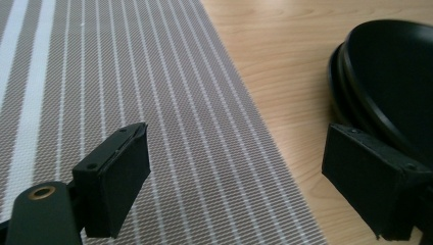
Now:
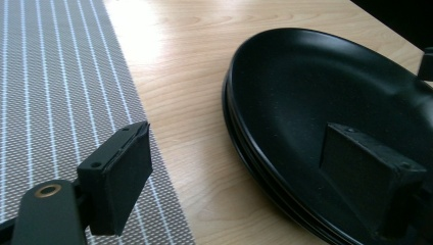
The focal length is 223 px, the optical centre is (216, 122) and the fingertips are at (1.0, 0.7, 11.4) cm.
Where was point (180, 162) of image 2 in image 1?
[287, 142]
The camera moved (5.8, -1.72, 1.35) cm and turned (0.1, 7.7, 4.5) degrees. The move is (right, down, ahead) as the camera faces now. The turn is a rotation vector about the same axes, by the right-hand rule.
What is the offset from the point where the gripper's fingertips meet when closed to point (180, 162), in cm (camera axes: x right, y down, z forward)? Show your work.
Match in image 1: (287, 142)
Lens distortion: small
With the camera's turn undone = (287, 142) rotated by (-0.1, -7.7, -4.5) degrees = (257, 137)
Shift in x = 257 − 180 = 77 px
Pixels from centre = 257 − 216 = 41 px
Depth = (focal length × move right − pixels from centre × move ahead) ÷ shift = (223 × 5.8 − 41 × 1.35) ÷ 77 = (1293.4 − 55.35) ÷ 77 = 1238.05 ÷ 77 = 16.1 cm
Right of the camera = (x − centre x) × depth ÷ focal length = (180 − 216) × 16.1 ÷ 223 = -2.6 cm
Down from the camera = (y − centre y) × depth ÷ focal length = (162 − 122) × 16.1 ÷ 223 = 2.9 cm
From the fingertips = (right, down, depth) − fingertips = (-2.6, 2.9, 16.1) − (1.0, 0.7, 11.4) = (-3.6, 2.2, 4.7) cm
Is that point where the fingertips would close? no
